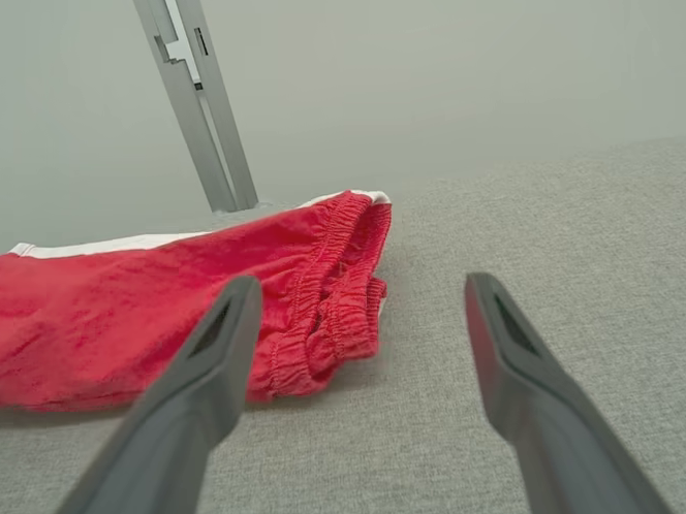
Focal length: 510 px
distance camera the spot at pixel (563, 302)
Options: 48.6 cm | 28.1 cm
28.1 cm

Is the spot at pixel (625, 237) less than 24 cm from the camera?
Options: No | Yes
No

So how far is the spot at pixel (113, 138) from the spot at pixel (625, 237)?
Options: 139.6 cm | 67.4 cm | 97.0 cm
67.4 cm

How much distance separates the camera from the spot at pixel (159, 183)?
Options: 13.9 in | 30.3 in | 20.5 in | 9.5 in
30.3 in

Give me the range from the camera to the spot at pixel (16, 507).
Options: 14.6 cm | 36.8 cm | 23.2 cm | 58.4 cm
23.2 cm

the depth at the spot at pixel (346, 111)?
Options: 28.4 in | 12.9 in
28.4 in

